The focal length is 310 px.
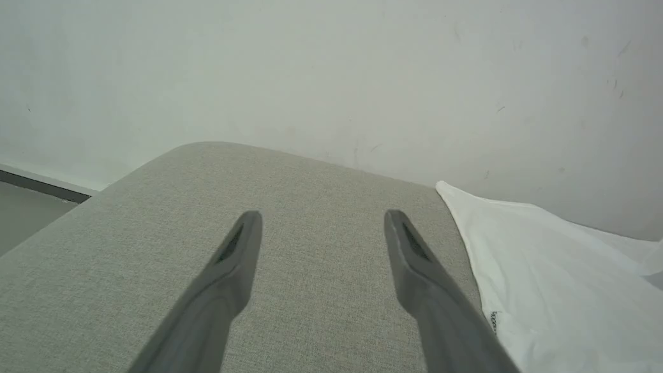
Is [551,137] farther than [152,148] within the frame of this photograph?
No

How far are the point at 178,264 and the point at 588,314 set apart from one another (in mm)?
371

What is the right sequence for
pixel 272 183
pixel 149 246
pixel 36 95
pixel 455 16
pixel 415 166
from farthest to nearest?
pixel 36 95 → pixel 415 166 → pixel 455 16 → pixel 272 183 → pixel 149 246

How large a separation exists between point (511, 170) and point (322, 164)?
0.370m

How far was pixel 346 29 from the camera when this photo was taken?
0.531m

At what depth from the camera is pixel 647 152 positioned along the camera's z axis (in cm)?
52.5

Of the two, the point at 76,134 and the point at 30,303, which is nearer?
the point at 30,303

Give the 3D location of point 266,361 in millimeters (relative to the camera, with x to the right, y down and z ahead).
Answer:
(-45, 121, 220)

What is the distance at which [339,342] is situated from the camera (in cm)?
23.5

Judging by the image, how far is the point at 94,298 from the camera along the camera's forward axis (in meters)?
0.239

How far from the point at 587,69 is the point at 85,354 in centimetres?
71.1

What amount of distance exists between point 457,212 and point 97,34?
30.10 inches

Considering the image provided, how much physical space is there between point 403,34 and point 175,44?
0.437 metres

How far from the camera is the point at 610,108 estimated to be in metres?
0.505

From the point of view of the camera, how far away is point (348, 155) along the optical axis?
0.647 m

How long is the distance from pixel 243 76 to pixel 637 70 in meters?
0.679

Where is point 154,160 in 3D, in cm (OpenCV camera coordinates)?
(-25.0, -3.6, 44.4)

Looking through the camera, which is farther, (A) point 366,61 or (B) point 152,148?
(B) point 152,148

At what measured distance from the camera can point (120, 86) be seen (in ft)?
2.212

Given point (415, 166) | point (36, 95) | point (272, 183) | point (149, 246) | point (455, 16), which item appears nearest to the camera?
point (149, 246)

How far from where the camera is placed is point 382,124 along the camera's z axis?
1.972 feet

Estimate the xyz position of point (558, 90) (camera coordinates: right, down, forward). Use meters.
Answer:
(0.382, -0.161, 0.509)

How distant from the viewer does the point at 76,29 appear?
0.630 m
